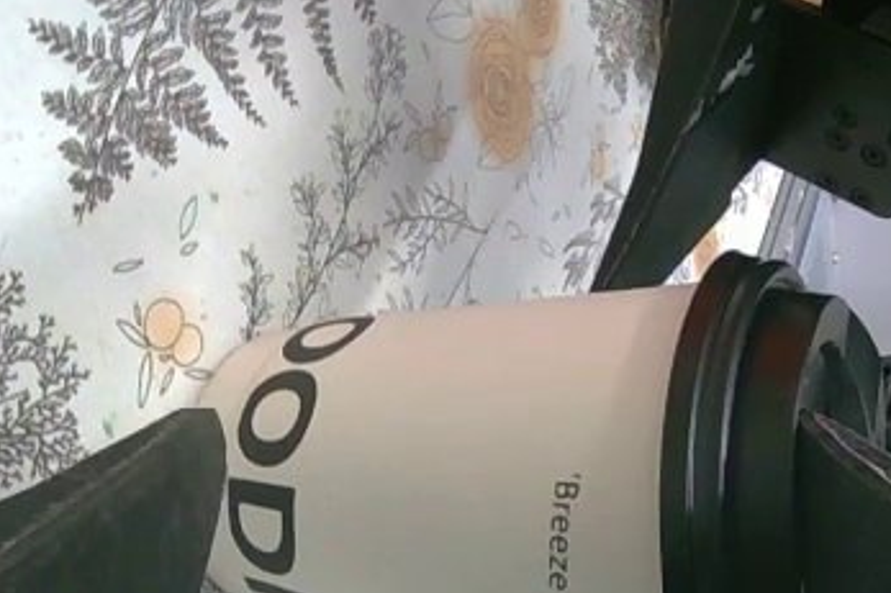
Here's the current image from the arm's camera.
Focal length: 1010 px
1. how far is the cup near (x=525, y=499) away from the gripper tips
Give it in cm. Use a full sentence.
The gap from the gripper tips to the cup near (x=525, y=499) is around 1.2cm.
